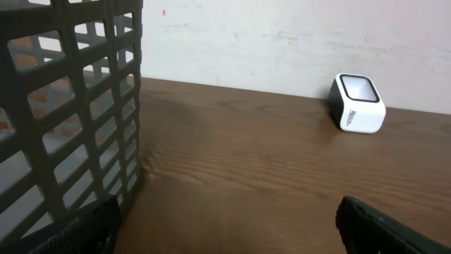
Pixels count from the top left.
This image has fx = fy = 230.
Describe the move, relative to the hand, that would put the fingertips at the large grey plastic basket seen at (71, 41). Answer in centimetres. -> Left by 8.1 centimetres; up by 6.0 centimetres; forward by 5.6 centimetres
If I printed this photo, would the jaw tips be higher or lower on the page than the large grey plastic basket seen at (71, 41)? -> Lower
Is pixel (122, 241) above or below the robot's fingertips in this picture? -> Below
